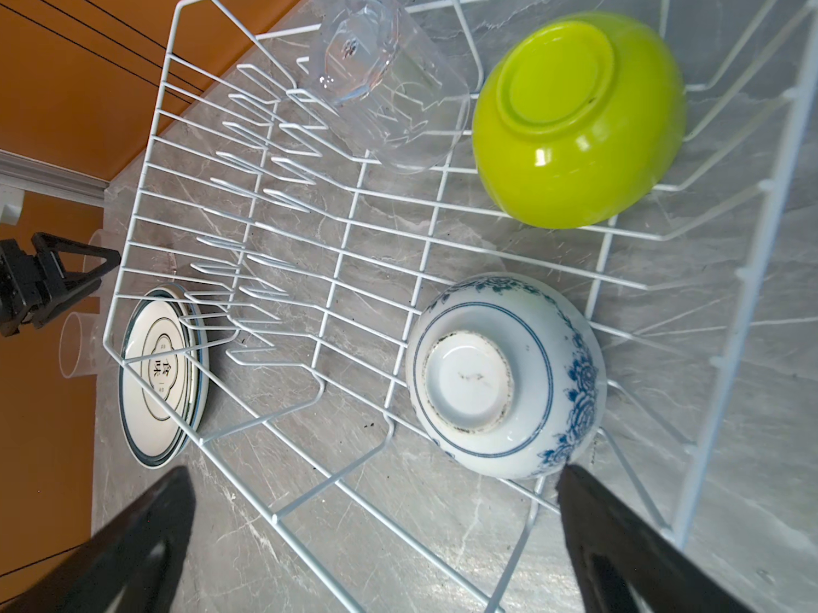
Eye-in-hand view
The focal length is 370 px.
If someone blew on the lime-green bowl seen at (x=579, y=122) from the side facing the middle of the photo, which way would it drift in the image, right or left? Right
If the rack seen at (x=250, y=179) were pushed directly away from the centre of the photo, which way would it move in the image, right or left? Left
